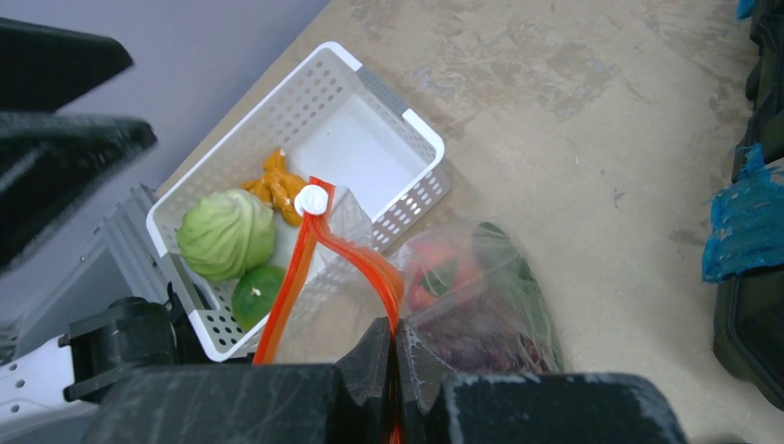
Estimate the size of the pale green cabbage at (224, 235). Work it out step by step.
Actual size ≈ 9.3 cm
Opposite edges: (179, 246), (273, 224)
Size in pixels = √((273 - 179)² + (246 - 224)²) = 97 px
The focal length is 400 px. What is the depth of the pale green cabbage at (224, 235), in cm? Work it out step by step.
Distance from the camera = focal length × actual size / size in pixels = 400 × 9.3 / 97 = 38.4 cm
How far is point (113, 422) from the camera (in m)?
0.031
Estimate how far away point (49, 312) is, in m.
0.579
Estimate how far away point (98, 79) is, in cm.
19.6
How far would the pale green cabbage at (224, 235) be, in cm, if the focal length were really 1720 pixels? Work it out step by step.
Distance from the camera = focal length × actual size / size in pixels = 1720 × 9.3 / 97 = 164.9 cm
